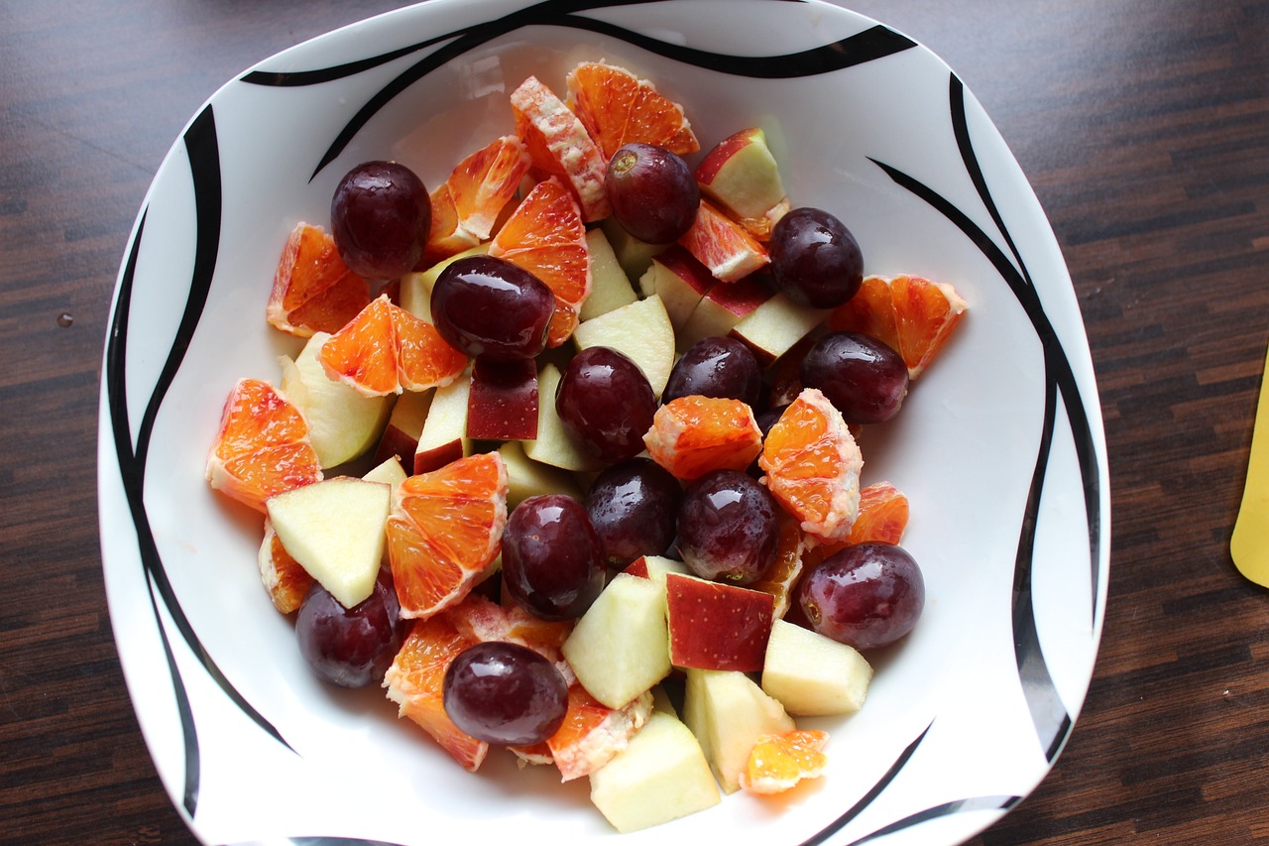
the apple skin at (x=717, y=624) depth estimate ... 219 mm
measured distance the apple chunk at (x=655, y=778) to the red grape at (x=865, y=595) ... 51 mm
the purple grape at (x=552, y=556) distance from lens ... 209 mm
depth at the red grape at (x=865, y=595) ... 219 mm
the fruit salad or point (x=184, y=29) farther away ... Point (x=184, y=29)
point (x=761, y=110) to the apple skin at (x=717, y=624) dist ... 104 mm
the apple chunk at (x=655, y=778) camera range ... 215 mm
